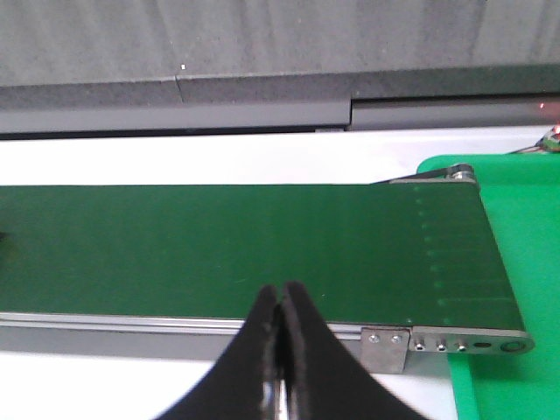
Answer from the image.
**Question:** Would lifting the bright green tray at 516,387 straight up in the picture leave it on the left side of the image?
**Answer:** no

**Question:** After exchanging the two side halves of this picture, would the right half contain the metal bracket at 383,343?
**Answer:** no

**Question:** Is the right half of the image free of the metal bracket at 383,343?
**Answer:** no

